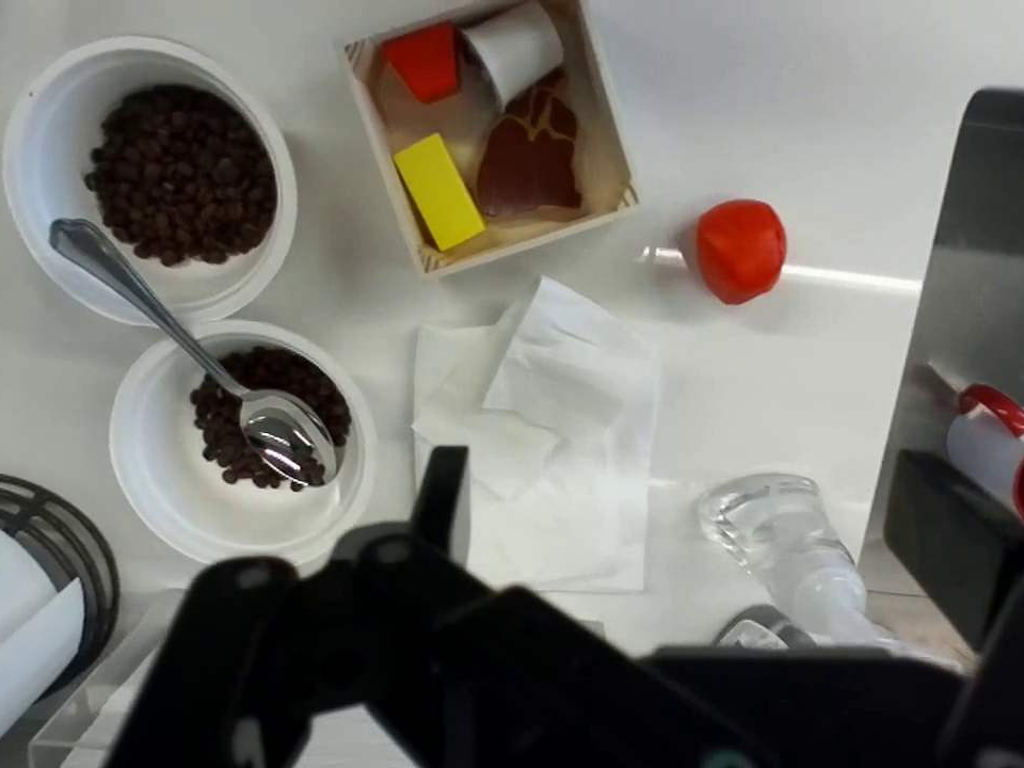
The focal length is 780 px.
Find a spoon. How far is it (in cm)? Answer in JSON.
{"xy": [180, 334], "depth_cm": 43.5}
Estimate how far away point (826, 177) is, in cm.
48.0
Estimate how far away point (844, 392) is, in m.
0.512
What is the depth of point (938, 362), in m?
0.678
